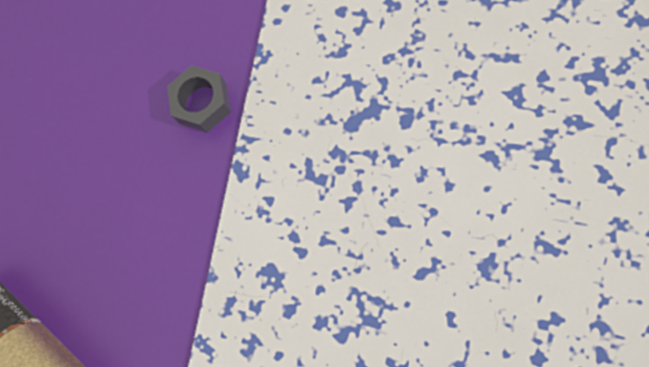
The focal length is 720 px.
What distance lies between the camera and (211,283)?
0.785 feet

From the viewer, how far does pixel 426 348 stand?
0.743ft

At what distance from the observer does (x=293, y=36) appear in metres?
0.256

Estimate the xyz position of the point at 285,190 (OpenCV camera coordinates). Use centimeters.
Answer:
(-1.3, 0.2, 24.3)

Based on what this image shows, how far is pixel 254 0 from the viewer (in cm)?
26.4

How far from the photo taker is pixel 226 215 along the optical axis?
244 millimetres

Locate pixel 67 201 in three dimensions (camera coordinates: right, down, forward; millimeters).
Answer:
(-94, 7, 255)

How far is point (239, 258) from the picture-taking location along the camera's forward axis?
0.787 ft

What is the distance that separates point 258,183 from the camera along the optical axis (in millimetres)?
245

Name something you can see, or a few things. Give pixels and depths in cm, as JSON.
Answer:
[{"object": "nut", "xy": [187, 88], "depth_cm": 25.4}]

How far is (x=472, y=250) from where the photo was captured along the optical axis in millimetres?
232
